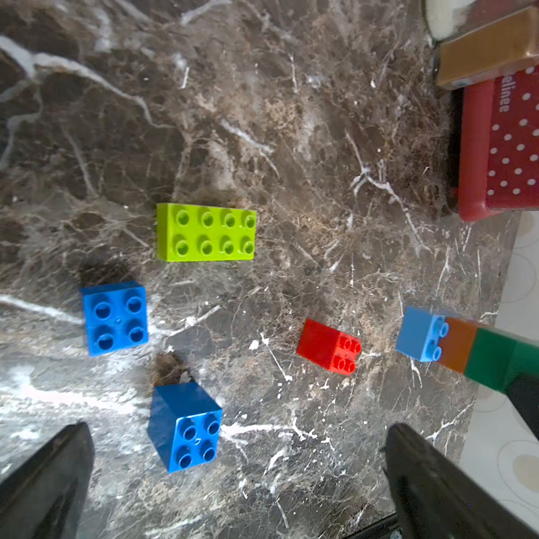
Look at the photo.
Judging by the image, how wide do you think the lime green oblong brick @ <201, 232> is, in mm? 32 mm.
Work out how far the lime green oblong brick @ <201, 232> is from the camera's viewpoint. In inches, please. 7.3 in.
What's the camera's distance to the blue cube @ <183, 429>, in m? 0.171 m.
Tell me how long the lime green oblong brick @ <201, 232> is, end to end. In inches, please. 2.6 in.
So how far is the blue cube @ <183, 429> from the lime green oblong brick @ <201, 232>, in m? 0.107 m.
